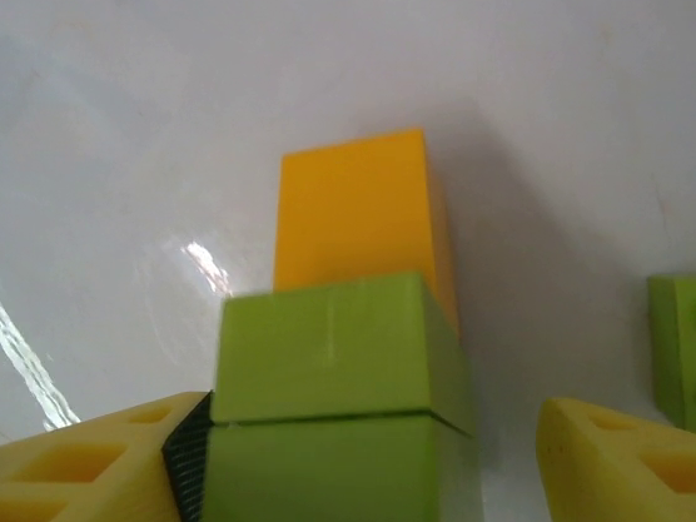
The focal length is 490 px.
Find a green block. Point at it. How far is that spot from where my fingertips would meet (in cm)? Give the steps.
Where the fingertips would meet: pixel (380, 417), depth ~ 9.4 cm
Green block: pixel (363, 347), depth ~ 7.1 cm
Ahead = object depth - fingertip depth = 7.1 - 9.4 = -2.3 cm
Right of the fingertips ~ -0.3 cm
Down from the fingertips ~ -1.8 cm
Straight-line distance = sqrt(ahead**2 + right**2 + down**2) = sqrt((-2.3)**2 + (-0.3)**2 + (-1.8)**2) = 2.9 cm
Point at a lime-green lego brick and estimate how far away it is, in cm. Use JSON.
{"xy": [379, 478], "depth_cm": 6.4}
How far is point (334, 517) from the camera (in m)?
0.063
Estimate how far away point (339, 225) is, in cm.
10.1
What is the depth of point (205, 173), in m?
0.146
